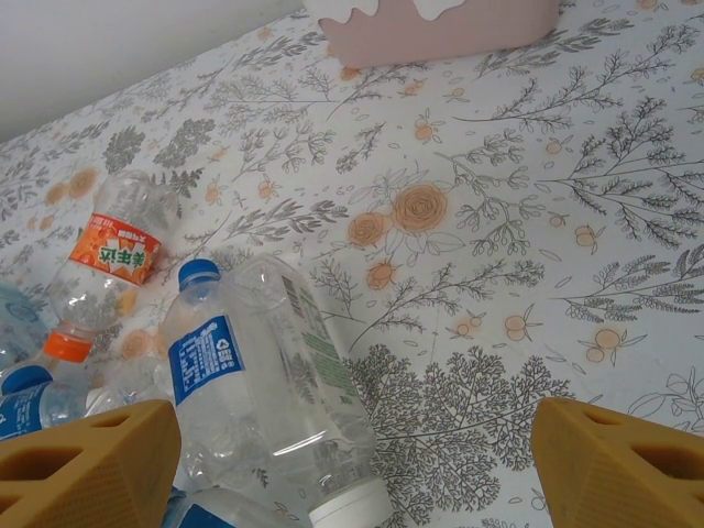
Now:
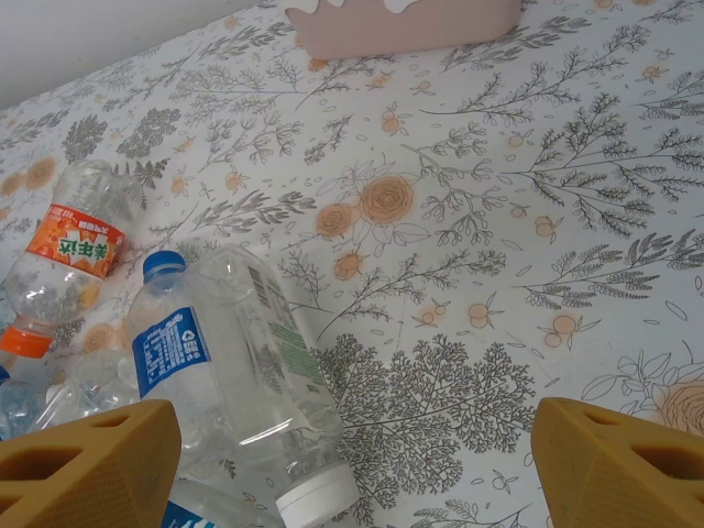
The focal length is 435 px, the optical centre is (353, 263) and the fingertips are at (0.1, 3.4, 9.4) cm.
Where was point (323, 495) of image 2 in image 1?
[357, 510]
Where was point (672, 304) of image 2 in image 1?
out of view
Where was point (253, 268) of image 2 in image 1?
[286, 278]
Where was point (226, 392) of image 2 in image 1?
[259, 401]
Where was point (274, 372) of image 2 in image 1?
[306, 381]
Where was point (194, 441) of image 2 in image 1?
[227, 450]
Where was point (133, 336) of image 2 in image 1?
[169, 343]
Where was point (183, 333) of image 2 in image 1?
[217, 342]
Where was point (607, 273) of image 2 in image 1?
[654, 285]
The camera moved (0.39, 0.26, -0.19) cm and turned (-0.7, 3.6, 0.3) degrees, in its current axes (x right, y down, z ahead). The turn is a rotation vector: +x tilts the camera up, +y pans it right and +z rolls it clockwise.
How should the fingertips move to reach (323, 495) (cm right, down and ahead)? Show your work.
Same point in image 1: (357, 510)
Lens distortion: small
Corrected for the turn = (357, 510) rotated by (0.7, -3.6, -0.3) degrees = (331, 503)
Parallax in x = 331 − 323 = 8 px, too small to triangulate
Estimated depth ≈ 20.5 cm
Right of the camera ≈ -1.4 cm
Down from the camera ≈ 11.1 cm
From the fingertips = (right, down, depth) − fingertips = (-1.4, 11.1, 20.5) − (0.1, 3.4, 9.4) = (-1.5, 7.7, 11.1) cm
Between the fingers? no
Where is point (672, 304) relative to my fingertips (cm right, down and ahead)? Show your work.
Same point in image 1: out of view, so can't triangulate
Estimated depth ≈ 23.0 cm
Right of the camera ≈ 17.1 cm
Down from the camera ≈ 2.2 cm
From the fingertips = (right, down, depth) − fingertips = (17.1, 2.2, 23.0) − (0.1, 3.4, 9.4) = (17.0, -1.2, 13.6) cm
Between the fingers? no
